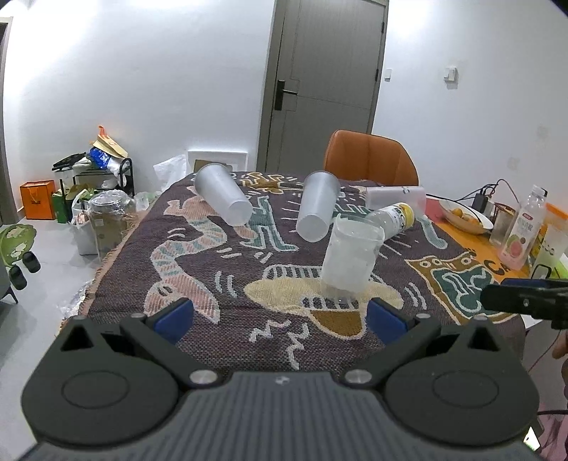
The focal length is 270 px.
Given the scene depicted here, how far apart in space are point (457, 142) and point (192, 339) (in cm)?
138.9

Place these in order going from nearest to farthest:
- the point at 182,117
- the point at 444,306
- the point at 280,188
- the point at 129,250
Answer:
the point at 444,306 < the point at 129,250 < the point at 280,188 < the point at 182,117

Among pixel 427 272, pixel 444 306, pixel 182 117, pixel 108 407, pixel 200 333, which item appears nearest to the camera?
pixel 108 407

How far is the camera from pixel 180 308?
0.392 feet

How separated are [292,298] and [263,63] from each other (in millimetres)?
1824

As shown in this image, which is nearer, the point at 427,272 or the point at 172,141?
the point at 427,272

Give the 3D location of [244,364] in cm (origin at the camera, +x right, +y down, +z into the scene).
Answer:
(-3.7, 12.6, 23.9)

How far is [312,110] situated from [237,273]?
178.4cm

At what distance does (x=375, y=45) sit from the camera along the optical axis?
1.58m

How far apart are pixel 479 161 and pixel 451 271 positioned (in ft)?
2.83

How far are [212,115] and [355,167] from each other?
47.17 inches

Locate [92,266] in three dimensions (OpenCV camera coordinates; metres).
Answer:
(-1.184, 0.185, 1.351)

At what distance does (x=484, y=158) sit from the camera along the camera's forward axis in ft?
2.89

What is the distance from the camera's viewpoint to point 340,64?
1.64 m

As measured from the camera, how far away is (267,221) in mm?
513

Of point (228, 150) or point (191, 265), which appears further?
point (228, 150)

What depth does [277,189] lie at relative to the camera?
0.68 m

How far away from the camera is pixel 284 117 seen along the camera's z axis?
5.950 feet

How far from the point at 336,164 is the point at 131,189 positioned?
157.9cm

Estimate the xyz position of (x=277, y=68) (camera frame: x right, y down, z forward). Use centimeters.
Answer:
(-2.7, -120.9, 161.9)

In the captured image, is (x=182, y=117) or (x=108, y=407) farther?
(x=182, y=117)

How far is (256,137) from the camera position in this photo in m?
1.86

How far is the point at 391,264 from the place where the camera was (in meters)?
0.43
